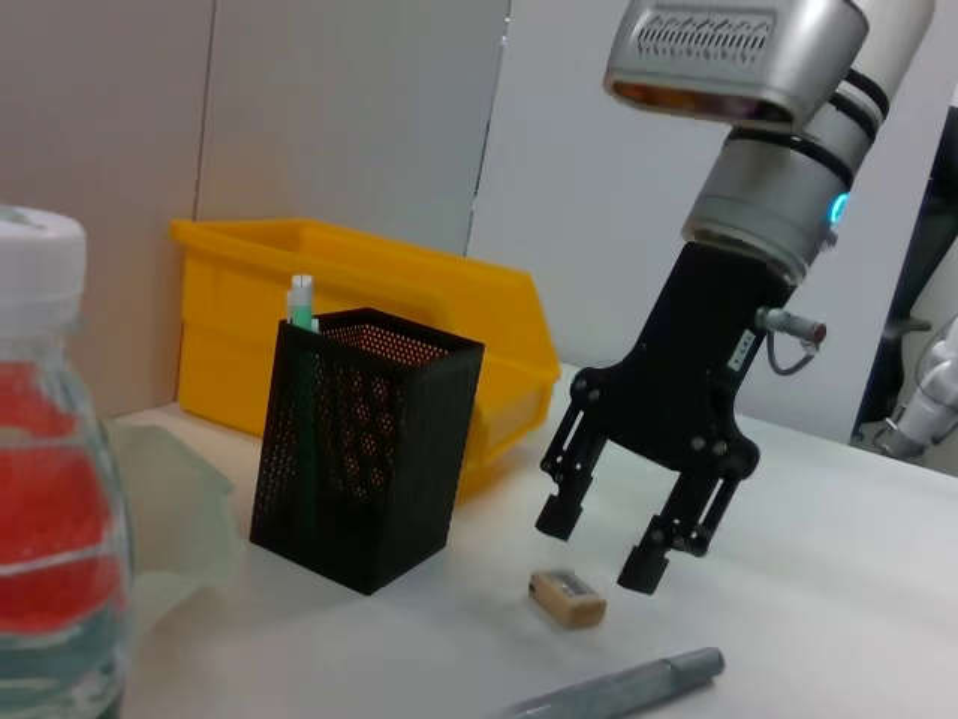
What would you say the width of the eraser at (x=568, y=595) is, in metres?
0.022 m
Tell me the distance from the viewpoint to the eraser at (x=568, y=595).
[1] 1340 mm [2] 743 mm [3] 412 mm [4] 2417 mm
[3] 412 mm
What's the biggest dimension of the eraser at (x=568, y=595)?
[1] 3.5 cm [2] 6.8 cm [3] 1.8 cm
[1] 3.5 cm
